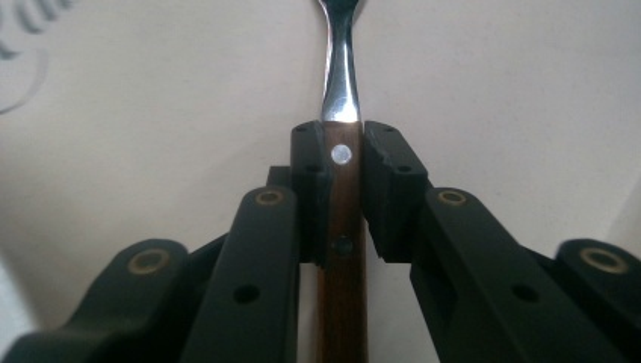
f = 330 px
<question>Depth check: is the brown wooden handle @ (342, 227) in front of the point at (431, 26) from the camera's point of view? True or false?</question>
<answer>true</answer>
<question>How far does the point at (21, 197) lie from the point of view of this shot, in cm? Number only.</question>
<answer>9.6</answer>
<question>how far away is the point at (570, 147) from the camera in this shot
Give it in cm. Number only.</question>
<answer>13.0</answer>
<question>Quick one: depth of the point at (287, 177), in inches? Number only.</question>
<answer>3.7</answer>
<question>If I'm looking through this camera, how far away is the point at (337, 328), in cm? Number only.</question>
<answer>9.4</answer>
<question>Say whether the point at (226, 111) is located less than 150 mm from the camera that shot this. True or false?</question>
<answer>true</answer>
